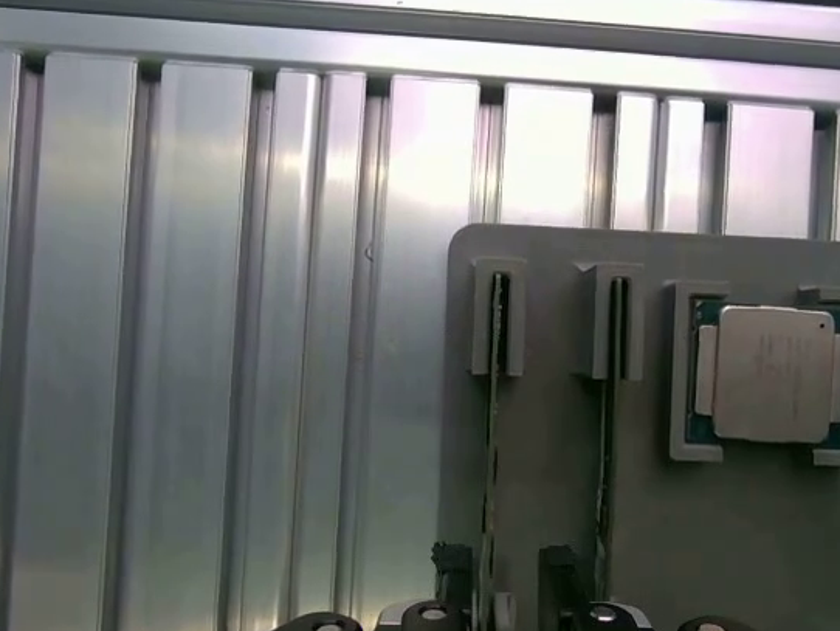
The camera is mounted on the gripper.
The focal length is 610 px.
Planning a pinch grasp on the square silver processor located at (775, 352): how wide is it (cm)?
3.8 cm
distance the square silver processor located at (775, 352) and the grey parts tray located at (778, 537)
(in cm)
6.5 cm
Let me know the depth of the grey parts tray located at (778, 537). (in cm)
20.6 cm
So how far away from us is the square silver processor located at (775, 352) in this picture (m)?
0.193 m
